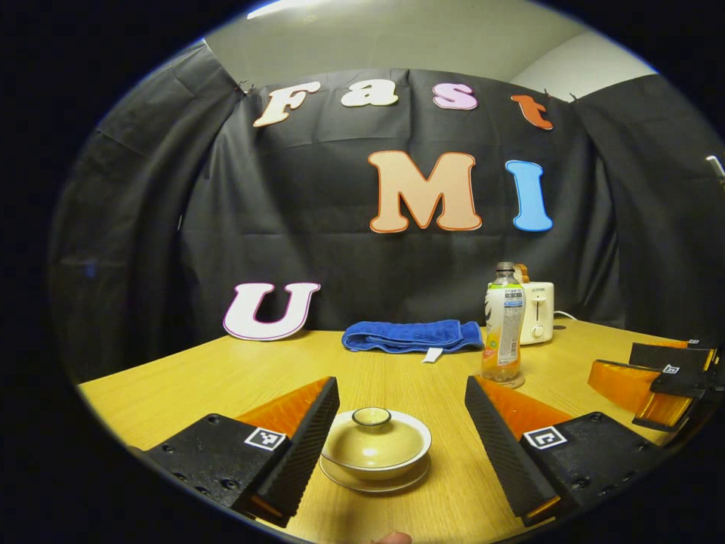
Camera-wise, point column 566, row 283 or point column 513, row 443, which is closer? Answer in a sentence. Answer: Between point column 513, row 443 and point column 566, row 283, the nearer to the camera turns out to be point column 513, row 443.
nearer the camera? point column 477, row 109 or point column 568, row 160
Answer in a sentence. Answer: Comparing how far point column 477, row 109 and point column 568, row 160 are from the camera, the nearer is point column 568, row 160.
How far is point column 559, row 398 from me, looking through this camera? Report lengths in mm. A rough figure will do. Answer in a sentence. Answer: Point column 559, row 398 has a depth from the camera of 189 millimetres.
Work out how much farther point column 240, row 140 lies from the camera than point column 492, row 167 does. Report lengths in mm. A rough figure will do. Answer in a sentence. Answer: The depth gap between point column 492, row 167 and the farther point column 240, row 140 is 145 millimetres.
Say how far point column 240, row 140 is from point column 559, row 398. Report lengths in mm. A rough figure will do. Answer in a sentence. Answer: The 3D distance between point column 240, row 140 and point column 559, row 398 comes to 1290 millimetres.
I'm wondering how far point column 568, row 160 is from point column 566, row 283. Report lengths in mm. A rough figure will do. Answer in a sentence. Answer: The real-world distance between point column 566, row 283 and point column 568, row 160 is approximately 504 millimetres.
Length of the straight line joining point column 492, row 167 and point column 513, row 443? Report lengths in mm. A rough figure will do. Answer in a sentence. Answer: A straight line from point column 492, row 167 to point column 513, row 443 would be 848 millimetres long.
